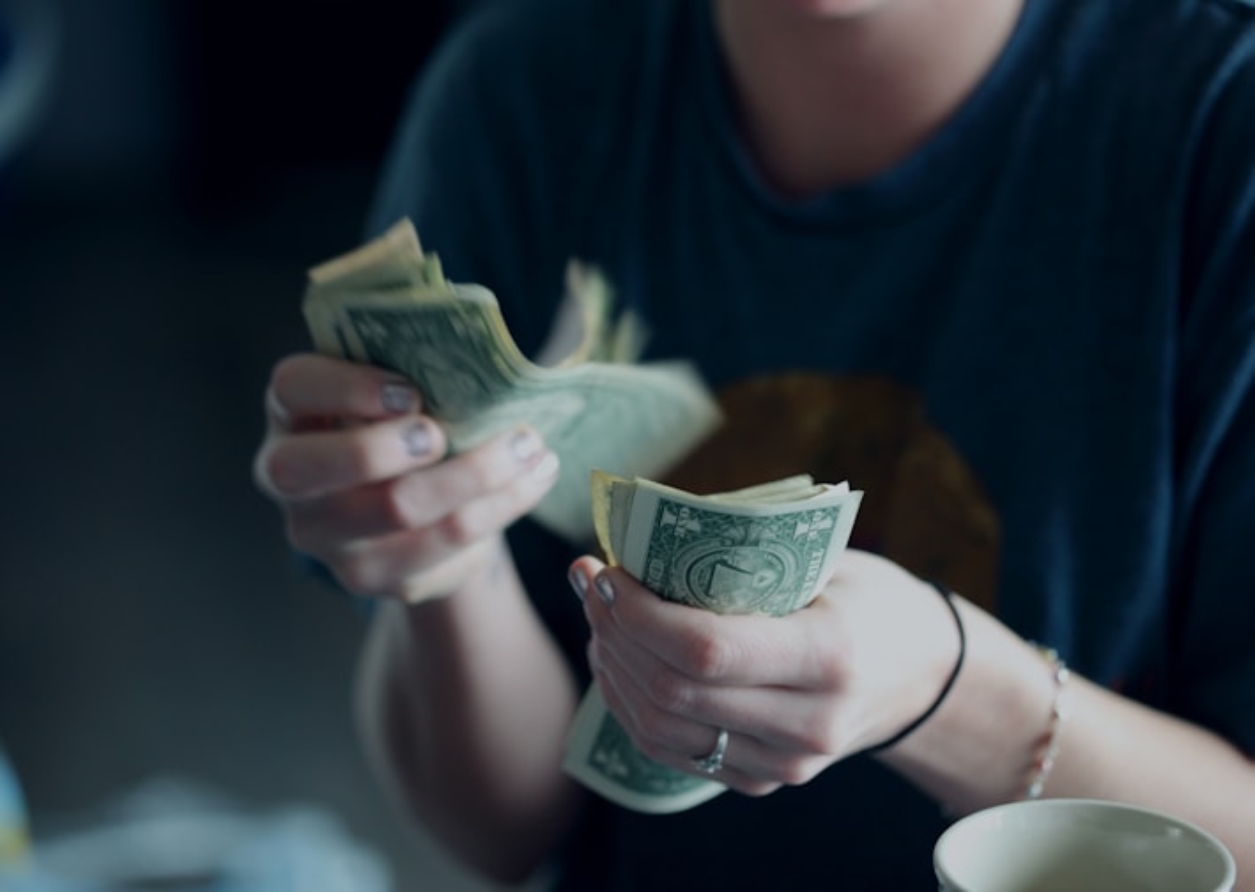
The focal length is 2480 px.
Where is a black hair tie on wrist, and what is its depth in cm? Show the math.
Position in the image: (947, 682)
Edge pixels: (885, 749), (951, 592)
Span in pixels = √((951 - 885)² + (749 - 592)²) = 170 px
Real span ≈ 5.6 cm
Depth = focal length × real span / span in pixels = 2480 × 5.6 / 170 = 81.7 cm
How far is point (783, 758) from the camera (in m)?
0.780
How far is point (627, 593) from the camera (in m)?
0.758
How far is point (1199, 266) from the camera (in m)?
0.921
